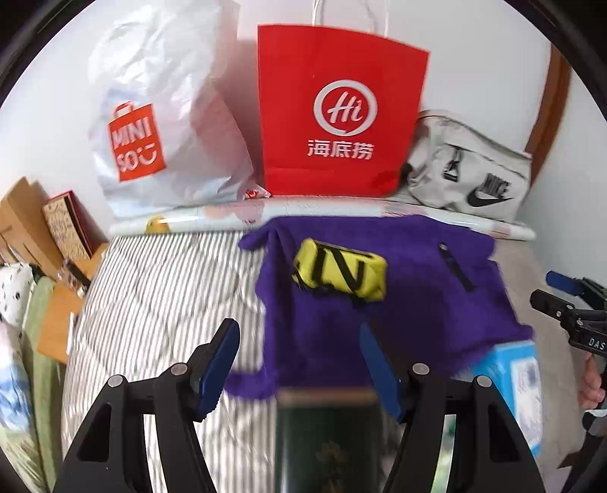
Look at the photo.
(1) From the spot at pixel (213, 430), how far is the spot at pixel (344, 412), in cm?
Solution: 13.1 cm.
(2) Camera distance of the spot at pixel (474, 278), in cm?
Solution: 28.5 cm.
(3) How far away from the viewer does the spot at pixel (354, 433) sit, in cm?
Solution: 13.0 cm.
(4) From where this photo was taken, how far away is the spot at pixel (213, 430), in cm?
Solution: 17.1 cm.
